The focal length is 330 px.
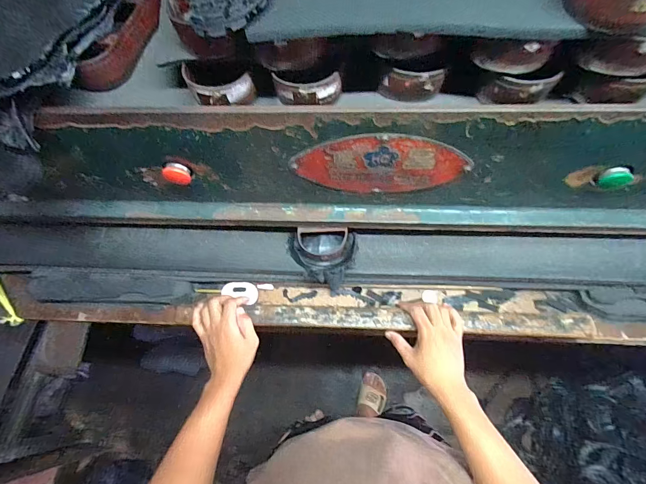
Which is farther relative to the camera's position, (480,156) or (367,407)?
(367,407)

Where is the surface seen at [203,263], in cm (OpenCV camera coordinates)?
(-22.1, 4.0, 61.1)

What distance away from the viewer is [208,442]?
451mm

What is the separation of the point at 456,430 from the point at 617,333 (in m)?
0.351

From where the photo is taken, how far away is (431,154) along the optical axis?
41.9 centimetres

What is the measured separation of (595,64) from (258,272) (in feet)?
1.750

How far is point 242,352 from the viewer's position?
537mm

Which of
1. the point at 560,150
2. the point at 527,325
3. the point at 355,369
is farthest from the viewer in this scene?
the point at 355,369

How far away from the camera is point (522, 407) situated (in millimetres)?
1308

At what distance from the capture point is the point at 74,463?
1199 mm

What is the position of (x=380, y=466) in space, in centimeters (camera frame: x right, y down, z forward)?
(6.2, 24.3, 35.9)

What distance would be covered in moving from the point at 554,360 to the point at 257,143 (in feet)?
4.831

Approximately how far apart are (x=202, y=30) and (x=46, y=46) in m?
0.180

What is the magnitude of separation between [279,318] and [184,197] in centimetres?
25.5

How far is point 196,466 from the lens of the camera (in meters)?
0.422

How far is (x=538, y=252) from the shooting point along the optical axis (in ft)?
1.816

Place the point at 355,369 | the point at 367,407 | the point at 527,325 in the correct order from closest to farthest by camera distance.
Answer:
1. the point at 527,325
2. the point at 367,407
3. the point at 355,369

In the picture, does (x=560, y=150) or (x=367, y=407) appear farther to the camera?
(x=367, y=407)

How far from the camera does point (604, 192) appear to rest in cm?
46.8

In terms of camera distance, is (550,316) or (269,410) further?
(269,410)

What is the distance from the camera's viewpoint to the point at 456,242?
0.569 meters

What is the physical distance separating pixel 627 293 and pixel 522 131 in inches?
15.72

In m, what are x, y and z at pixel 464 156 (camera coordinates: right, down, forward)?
(0.179, -0.108, 0.419)
